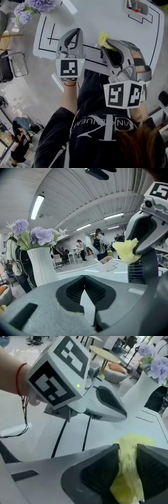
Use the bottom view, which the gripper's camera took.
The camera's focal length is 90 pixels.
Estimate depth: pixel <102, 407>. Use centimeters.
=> 17.1cm
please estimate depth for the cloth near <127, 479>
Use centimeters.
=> 10.4cm
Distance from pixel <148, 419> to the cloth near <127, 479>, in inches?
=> 19.3in
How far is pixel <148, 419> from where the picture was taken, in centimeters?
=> 47.1cm
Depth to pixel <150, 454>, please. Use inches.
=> 2.8in
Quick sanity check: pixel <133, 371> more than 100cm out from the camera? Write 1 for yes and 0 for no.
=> 1
